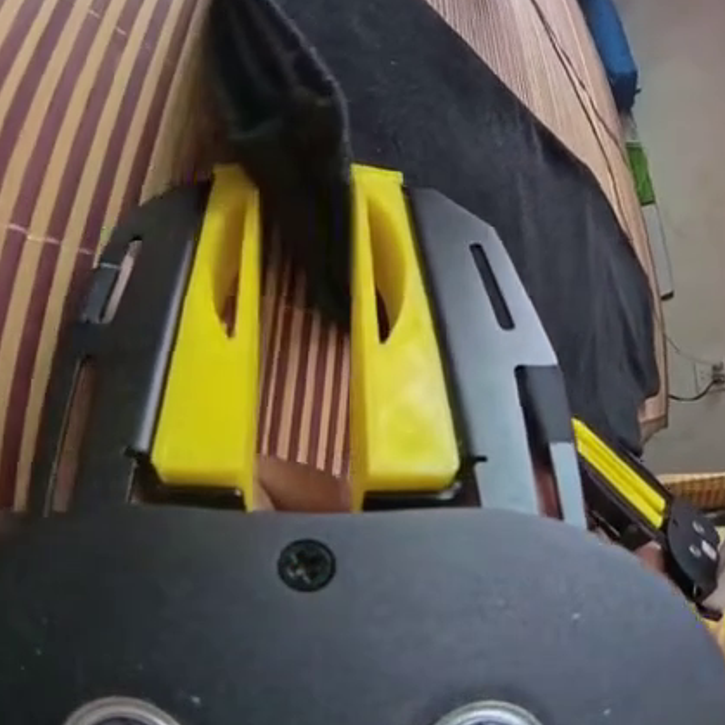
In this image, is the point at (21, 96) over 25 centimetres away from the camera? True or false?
false
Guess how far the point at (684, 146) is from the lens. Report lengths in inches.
55.2 inches
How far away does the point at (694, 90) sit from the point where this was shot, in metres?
1.336 metres
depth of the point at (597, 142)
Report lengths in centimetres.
87.5 centimetres
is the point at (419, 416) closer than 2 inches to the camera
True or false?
false
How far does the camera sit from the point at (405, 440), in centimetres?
7.6 centimetres
